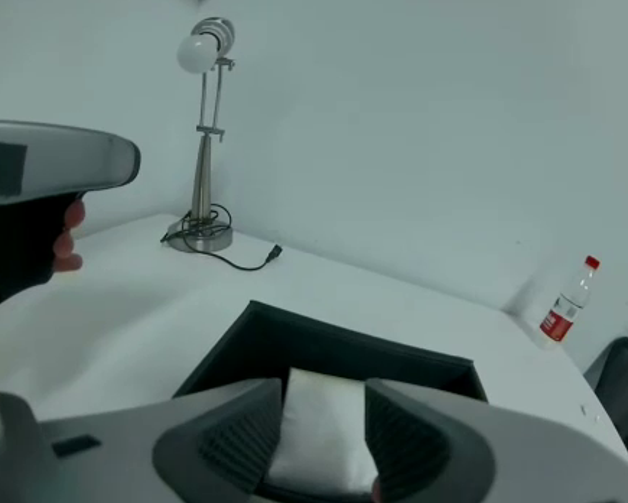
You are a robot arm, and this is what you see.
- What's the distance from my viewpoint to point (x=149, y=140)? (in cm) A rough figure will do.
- Around 52 centimetres.
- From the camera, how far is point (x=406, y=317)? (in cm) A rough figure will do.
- Somewhere near 36 centimetres.
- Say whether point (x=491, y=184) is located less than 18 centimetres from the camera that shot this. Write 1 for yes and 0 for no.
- 0
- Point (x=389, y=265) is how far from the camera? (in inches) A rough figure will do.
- Close to 20 inches.
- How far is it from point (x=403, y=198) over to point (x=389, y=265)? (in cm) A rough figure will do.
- 16 centimetres or so.
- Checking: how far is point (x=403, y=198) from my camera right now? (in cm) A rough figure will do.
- Approximately 46 centimetres.
